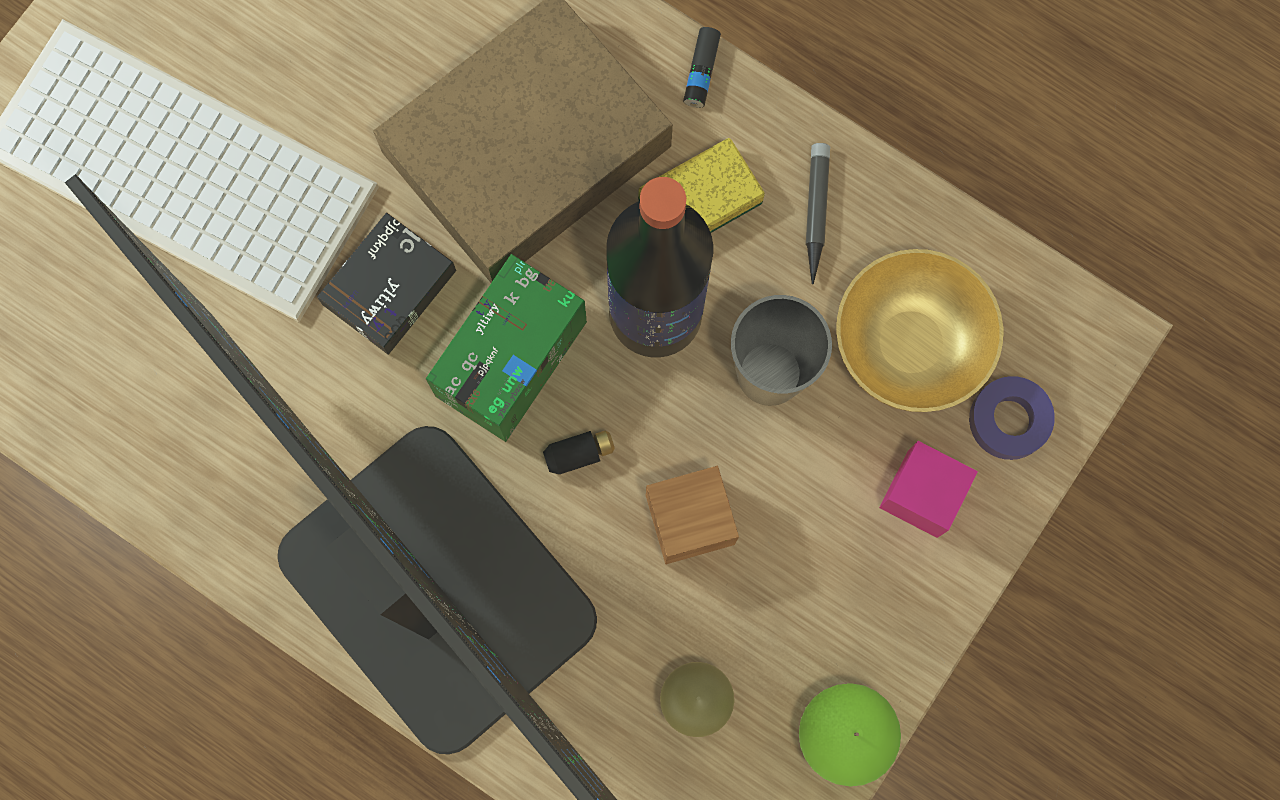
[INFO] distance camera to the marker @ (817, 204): 1.42 meters.
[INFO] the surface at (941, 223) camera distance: 1.44 meters.
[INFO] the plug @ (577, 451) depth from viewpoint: 1.37 meters.
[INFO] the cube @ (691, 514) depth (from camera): 1.33 meters.
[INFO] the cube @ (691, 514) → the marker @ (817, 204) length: 0.28 meters.
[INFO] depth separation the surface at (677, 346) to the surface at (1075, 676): 0.77 meters.
